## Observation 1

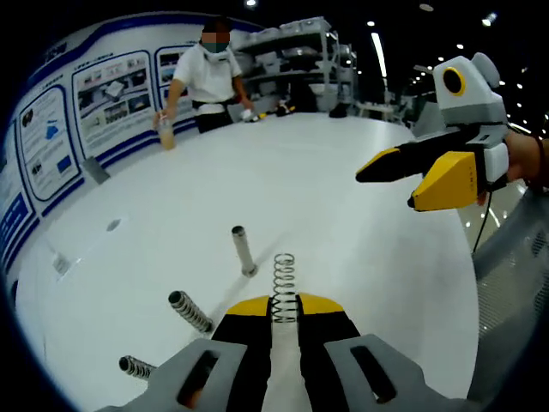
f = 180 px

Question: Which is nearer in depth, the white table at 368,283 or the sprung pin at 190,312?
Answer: the sprung pin

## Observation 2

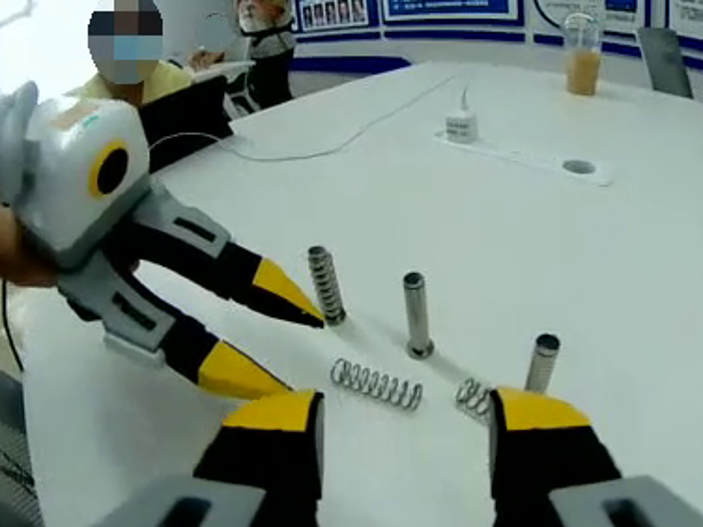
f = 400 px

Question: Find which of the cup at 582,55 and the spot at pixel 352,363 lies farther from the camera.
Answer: the cup at 582,55

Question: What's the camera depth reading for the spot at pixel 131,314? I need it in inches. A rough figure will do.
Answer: 6 inches

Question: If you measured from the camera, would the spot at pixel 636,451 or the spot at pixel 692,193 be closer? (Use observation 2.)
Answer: the spot at pixel 636,451

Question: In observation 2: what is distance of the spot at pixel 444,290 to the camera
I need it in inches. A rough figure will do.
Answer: 11 inches

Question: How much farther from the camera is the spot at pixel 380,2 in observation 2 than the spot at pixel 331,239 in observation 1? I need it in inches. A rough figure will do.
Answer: 90 inches

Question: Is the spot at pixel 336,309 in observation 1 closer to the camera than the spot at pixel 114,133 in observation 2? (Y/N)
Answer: Y

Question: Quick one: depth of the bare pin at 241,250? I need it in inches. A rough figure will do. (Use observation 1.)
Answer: 6 inches

